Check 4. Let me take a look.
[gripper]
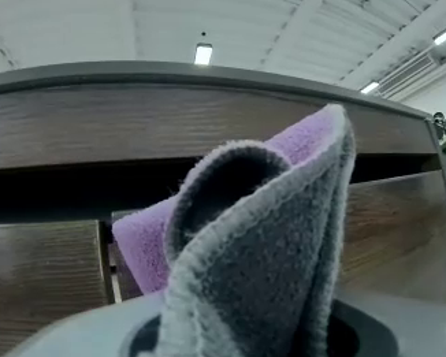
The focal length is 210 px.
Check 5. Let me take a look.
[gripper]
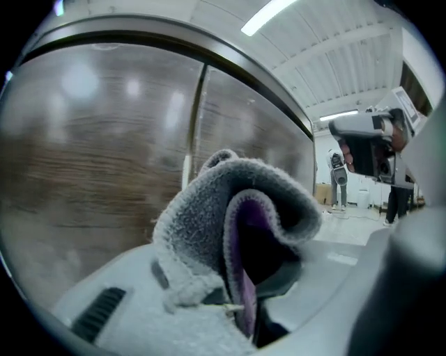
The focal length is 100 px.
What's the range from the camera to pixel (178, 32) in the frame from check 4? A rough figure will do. approximately 7ft
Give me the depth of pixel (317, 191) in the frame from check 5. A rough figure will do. approximately 9ft
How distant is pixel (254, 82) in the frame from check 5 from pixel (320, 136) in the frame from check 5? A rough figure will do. approximately 17ft
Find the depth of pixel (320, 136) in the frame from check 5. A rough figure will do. approximately 11ft
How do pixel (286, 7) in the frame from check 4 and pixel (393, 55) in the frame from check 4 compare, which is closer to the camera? pixel (286, 7) in the frame from check 4
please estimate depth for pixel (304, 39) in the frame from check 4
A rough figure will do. approximately 8ft
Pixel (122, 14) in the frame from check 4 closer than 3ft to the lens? no
